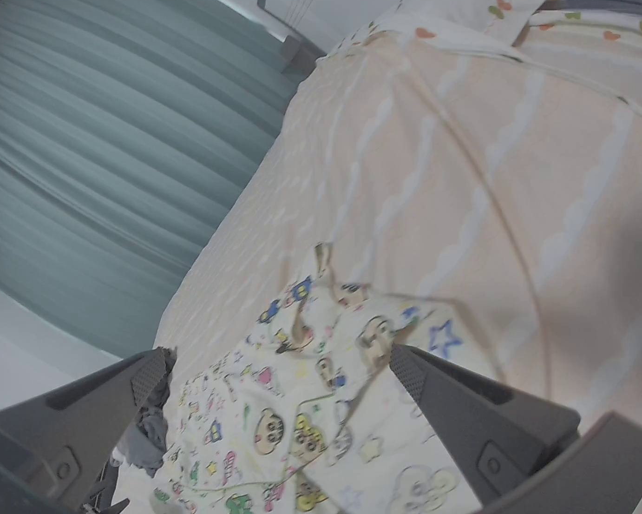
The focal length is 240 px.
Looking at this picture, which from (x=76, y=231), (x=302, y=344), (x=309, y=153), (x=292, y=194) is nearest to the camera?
(x=302, y=344)

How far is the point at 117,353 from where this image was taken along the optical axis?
1.968 meters

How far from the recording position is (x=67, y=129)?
0.863 meters

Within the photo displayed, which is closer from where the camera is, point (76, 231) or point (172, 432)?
point (172, 432)

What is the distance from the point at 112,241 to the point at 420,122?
6.610 feet

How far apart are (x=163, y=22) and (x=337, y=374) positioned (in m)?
1.770

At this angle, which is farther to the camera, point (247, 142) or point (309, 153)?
point (247, 142)

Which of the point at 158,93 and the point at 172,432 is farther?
the point at 158,93

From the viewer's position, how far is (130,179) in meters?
1.207

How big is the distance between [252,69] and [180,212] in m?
1.053

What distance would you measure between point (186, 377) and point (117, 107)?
5.076ft

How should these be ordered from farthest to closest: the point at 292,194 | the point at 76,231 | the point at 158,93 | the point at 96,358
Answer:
the point at 96,358
the point at 76,231
the point at 158,93
the point at 292,194

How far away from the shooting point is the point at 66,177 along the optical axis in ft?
3.308

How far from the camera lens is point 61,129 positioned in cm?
84.4

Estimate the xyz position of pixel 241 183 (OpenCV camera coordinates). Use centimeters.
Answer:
(-51.4, -48.2, 148.0)

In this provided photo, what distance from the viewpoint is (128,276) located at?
156.6 centimetres

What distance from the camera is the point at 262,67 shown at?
1.147 metres

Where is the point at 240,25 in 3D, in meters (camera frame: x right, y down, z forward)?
(-0.399, -1.336, 0.964)

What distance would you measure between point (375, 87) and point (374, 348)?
0.278 m

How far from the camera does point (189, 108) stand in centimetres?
112.3

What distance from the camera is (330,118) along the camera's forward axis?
0.322 metres

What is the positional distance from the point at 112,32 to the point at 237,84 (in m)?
0.876

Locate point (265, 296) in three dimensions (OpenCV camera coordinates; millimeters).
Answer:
(-97, 71, 423)
